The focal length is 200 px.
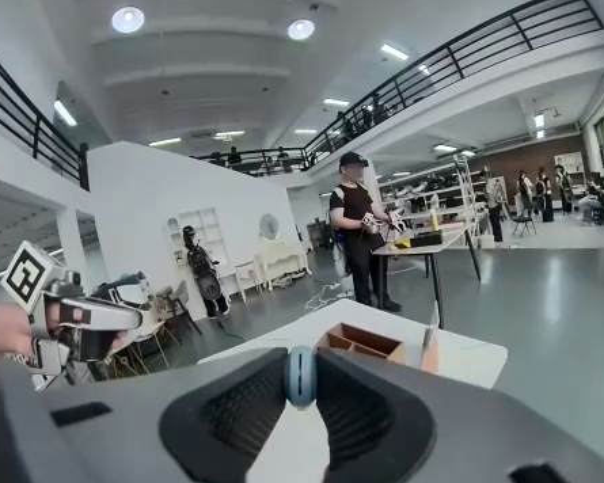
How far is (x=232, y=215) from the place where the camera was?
4.021 meters

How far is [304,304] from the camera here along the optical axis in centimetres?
289.2

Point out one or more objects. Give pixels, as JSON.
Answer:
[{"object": "box", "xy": [360, 343]}]

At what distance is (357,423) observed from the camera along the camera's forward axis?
0.062 meters

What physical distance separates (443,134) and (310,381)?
534.5cm

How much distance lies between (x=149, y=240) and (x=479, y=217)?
245.58 inches

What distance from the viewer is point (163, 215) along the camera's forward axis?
11.015 ft

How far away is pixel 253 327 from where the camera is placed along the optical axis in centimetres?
253.0

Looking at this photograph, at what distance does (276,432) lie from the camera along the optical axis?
330 millimetres

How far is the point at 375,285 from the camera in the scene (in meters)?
1.935

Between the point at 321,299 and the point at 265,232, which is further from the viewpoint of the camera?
the point at 265,232

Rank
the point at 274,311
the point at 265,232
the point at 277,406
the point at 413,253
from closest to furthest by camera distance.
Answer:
1. the point at 277,406
2. the point at 413,253
3. the point at 274,311
4. the point at 265,232

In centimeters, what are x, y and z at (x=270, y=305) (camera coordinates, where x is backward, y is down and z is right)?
(-317.6, 103.4, -50.4)

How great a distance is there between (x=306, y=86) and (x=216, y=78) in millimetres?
2355

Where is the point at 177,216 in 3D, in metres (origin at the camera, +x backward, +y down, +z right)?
(-3.477, -0.482, -2.315)

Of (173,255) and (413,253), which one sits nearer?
(413,253)

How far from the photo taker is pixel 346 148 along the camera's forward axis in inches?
189.76

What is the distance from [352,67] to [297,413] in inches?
240.29
